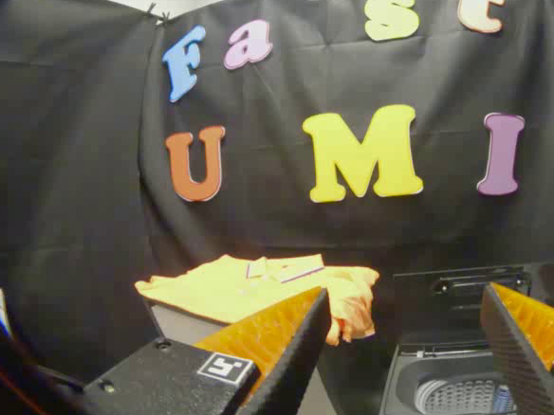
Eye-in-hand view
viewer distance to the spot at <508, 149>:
726 millimeters
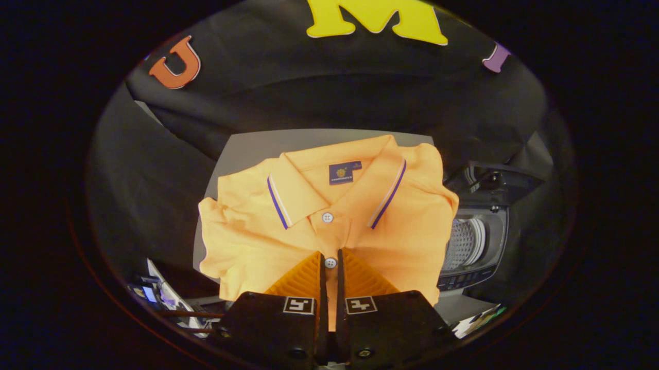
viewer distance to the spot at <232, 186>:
205 millimeters
